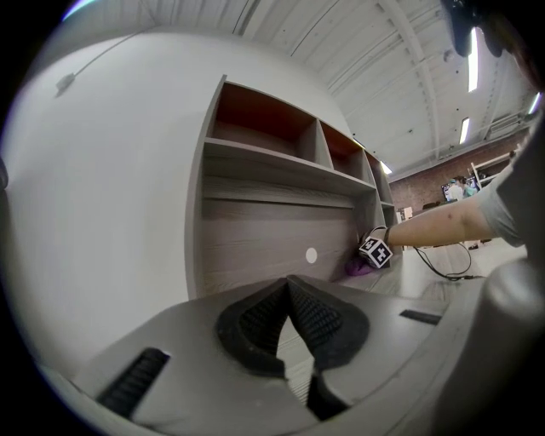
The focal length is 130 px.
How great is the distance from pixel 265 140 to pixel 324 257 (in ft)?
1.488

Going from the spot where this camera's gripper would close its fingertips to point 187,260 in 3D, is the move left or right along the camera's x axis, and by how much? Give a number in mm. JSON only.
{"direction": "left", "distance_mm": 119}

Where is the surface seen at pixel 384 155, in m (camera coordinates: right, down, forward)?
(3.220, -1.806, 3.007)

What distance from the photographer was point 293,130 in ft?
1.345

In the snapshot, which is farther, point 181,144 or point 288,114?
point 288,114

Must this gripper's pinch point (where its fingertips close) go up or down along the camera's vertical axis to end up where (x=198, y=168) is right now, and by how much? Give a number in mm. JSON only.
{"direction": "up", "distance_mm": 122}

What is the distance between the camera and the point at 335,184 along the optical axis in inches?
15.49

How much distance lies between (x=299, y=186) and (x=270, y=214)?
0.130 metres

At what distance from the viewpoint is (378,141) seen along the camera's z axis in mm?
2462

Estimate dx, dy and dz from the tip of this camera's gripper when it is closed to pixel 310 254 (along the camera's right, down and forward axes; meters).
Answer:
(0.096, 0.071, 0.282)

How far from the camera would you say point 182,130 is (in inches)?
10.85

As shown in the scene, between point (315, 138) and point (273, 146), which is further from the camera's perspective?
point (273, 146)

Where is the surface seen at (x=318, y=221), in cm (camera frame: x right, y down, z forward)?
(14.0, 2.4, 43.6)

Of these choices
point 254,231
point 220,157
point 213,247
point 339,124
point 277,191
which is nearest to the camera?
point 220,157

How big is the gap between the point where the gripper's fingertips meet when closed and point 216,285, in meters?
0.226

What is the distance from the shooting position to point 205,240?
26.1 centimetres

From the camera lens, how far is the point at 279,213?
1.207 feet

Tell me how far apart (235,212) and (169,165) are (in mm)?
208

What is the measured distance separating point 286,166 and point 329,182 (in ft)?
0.578

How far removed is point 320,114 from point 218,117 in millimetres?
677

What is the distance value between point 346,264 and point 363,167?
441mm

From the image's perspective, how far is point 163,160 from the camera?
0.243m

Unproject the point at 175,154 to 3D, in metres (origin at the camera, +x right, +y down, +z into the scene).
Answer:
(-0.261, -0.155, 0.260)

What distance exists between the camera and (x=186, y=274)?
0.425 feet

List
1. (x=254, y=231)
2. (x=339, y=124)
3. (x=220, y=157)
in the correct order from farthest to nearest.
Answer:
(x=339, y=124) → (x=254, y=231) → (x=220, y=157)

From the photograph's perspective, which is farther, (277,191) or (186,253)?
(277,191)

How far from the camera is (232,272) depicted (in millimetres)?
273
